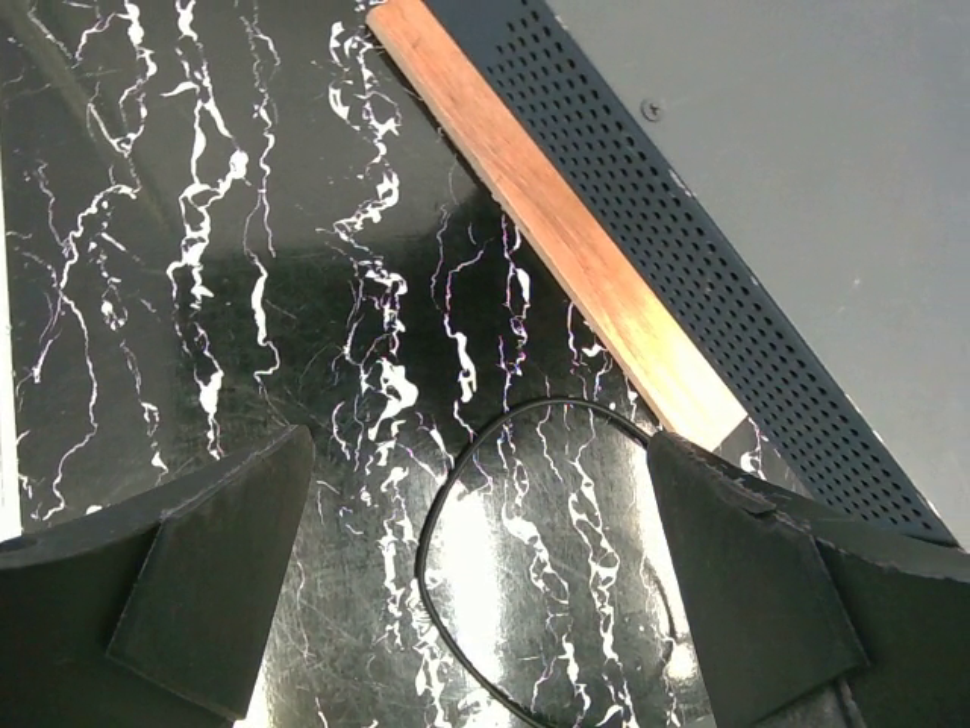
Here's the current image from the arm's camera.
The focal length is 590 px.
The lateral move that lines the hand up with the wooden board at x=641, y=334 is 12.6 cm to the right.
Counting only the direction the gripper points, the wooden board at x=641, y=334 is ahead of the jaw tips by 25.2 cm.
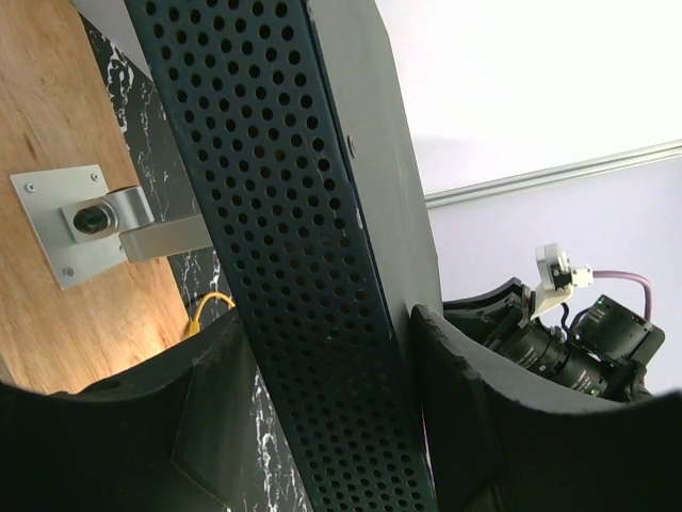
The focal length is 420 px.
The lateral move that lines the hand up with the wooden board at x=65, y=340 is 23.1 cm to the left.
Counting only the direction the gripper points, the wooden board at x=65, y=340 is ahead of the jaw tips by 8.9 cm.
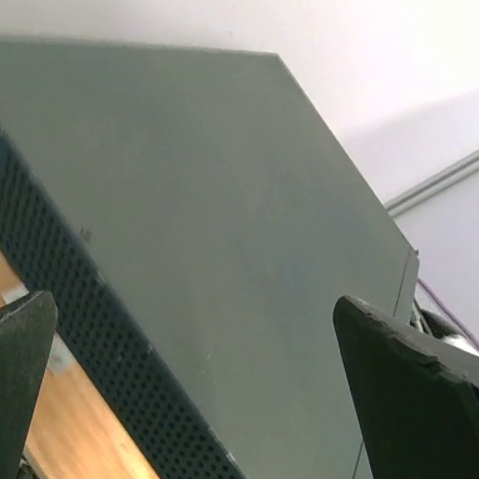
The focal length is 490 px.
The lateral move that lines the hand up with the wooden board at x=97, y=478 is 10.1 cm to the left.
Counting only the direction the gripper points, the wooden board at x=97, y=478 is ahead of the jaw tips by 5.3 cm.
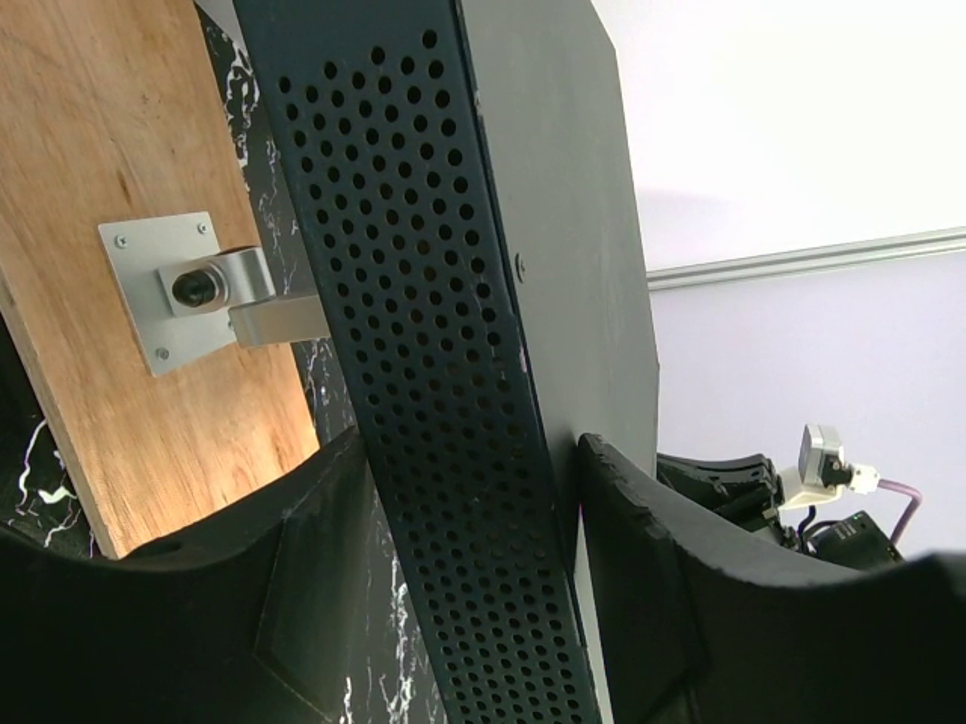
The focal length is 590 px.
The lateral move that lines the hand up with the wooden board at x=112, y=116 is 24.0 cm to the left.
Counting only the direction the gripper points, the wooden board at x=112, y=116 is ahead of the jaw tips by 28.2 cm.
